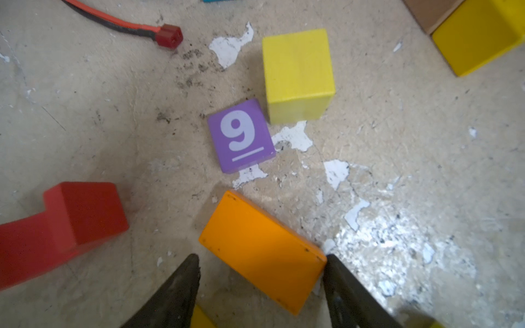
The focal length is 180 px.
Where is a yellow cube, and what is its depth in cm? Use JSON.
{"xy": [297, 73], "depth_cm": 8.0}
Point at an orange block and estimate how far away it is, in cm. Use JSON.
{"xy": [261, 250], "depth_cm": 8.8}
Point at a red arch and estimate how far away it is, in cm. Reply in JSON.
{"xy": [63, 224], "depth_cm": 8.3}
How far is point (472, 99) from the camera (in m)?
0.101
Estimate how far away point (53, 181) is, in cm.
11.9
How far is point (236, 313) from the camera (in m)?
0.100
